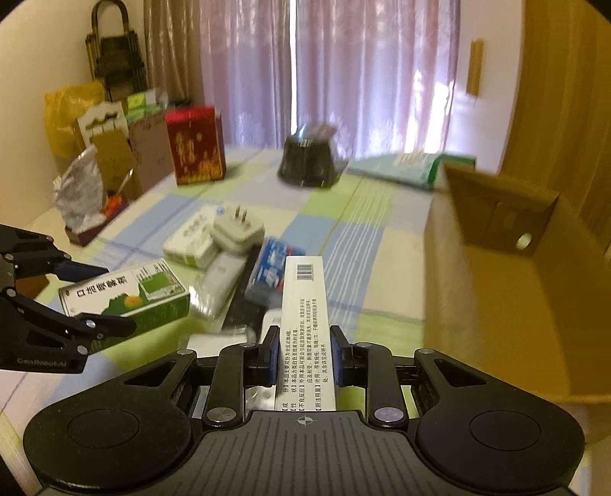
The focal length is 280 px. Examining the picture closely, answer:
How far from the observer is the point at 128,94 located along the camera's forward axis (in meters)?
1.412

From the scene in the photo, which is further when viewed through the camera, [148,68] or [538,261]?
[148,68]

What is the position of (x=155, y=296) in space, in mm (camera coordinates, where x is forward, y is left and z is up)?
(220, 127, -28)

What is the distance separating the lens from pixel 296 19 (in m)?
1.042

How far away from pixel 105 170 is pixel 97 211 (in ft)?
0.697

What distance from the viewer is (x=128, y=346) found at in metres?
0.273

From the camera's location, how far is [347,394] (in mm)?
240

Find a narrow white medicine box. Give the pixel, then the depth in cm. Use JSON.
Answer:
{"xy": [304, 324], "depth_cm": 13.4}

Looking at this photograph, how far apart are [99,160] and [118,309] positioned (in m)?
1.205

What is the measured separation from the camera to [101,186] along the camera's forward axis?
0.956m

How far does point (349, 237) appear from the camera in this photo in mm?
422

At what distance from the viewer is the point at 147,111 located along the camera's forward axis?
1.027 meters

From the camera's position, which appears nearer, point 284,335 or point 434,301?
point 284,335

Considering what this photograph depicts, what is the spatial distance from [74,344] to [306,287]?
149 mm

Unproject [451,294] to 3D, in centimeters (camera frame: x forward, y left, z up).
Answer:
(20.2, -11.4, -2.3)

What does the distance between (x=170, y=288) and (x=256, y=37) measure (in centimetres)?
152.2

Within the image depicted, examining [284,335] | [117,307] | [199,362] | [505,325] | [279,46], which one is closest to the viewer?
[199,362]

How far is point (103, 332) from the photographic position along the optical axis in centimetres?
16.2

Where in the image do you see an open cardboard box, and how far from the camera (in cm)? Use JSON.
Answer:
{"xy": [508, 290], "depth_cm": 32.9}
